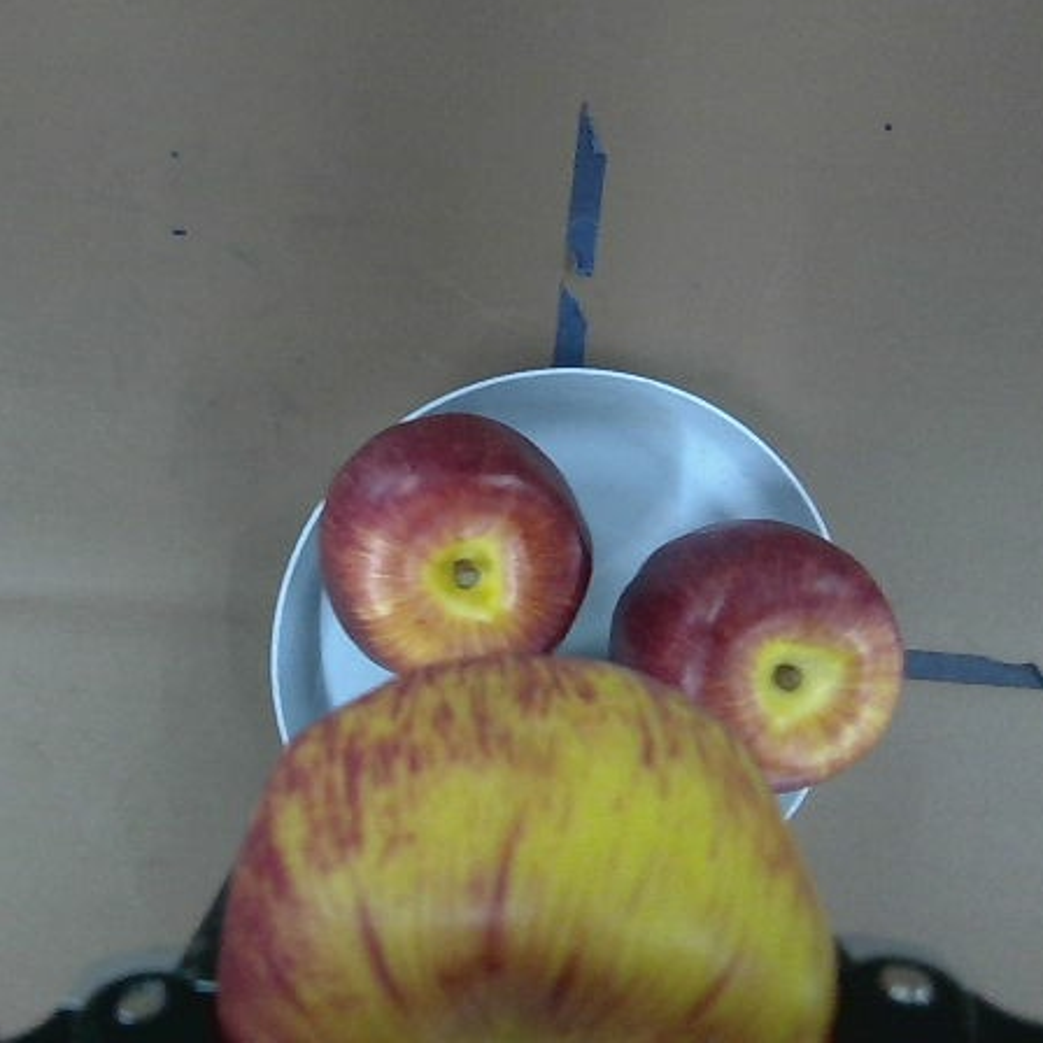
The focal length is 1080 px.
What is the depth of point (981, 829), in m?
0.371
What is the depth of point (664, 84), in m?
0.340
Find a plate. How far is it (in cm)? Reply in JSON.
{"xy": [657, 466], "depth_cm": 34.7}
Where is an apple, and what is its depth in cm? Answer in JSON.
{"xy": [513, 846], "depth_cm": 10.2}
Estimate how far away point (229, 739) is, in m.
0.358
